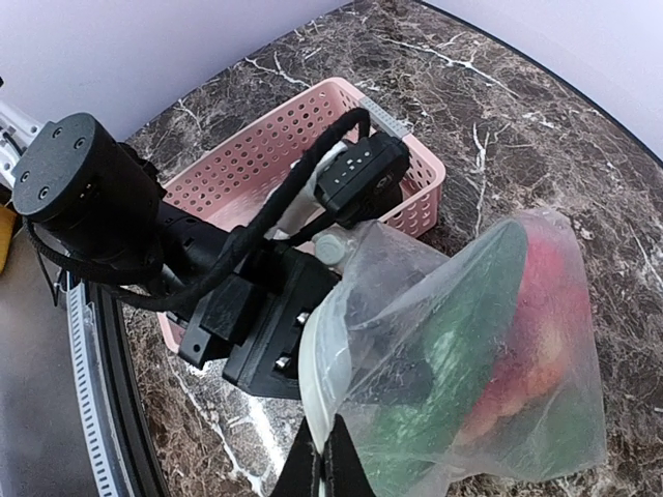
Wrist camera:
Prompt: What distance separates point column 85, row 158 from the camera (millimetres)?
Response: Looks like 120 millimetres.

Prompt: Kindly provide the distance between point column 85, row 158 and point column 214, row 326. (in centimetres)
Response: About 8.8 centimetres, straight-line.

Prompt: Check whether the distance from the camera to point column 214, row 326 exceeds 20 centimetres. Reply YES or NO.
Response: NO

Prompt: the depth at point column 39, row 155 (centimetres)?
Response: Looks like 12.8 centimetres.

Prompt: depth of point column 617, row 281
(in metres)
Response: The camera is 0.268 metres from point column 617, row 281.

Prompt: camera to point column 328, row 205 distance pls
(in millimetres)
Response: Approximately 175 millimetres.

